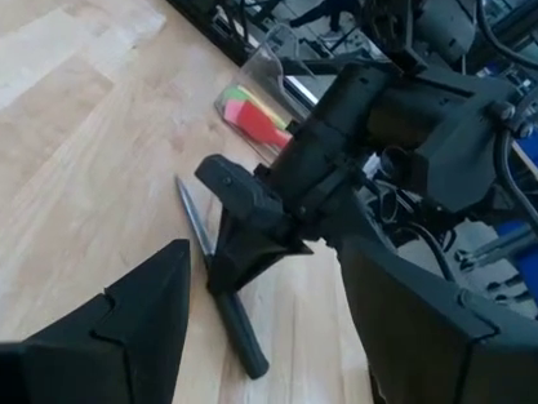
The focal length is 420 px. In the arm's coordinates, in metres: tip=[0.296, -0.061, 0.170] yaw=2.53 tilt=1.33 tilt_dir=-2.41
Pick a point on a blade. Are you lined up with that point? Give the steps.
Blade: at (204, 239)
Spot straight below the gripper: below the image
Gap right in the image: about 0.109 m
Gap up in the image: about 0.183 m
Image right, in the arm's axes = (cos(yaw), sin(yaw)) = (cos(2.53), sin(2.53)) = (-0.819, 0.574)
Image up, in the arm's axes = (-sin(yaw), cos(yaw)) = (-0.574, -0.819)
Move = gap right * image right + gap up * image up = 0.109 * (-0.819, 0.574) + 0.183 * (-0.574, -0.819) = (-0.194, -0.087) m
New position = tip + move = (0.296, -0.061) + (-0.194, -0.087) = (0.102, -0.148) m
Distance to move = sqrt((-0.194)^2 + (-0.087)^2) = 0.213 m
Lined up (within 0.02 m)? 0.213 >= 0.02, so no
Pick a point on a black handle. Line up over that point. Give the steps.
Black handle: at (230, 307)
Spot straight below the gripper: below the image
Gap right in the image: about 0.133 m
Gap up in the image: about 0.119 m
Image right, in the arm's axes = (cos(yaw), sin(yaw)) = (cos(2.53), sin(2.53)) = (-0.819, 0.574)
Image up, in the arm's axes = (-sin(yaw), cos(yaw)) = (-0.574, -0.819)
Move = gap right * image right + gap up * image up = 0.133 * (-0.819, 0.574) + 0.119 * (-0.574, -0.819) = (-0.177, -0.021) m
New position = tip + move = (0.296, -0.061) + (-0.177, -0.021) = (0.119, -0.082) m
Distance to move = sqrt((-0.177)^2 + (-0.021)^2) = 0.178 m
Lined up already (within 0.02 m)? 0.178 >= 0.02, so no
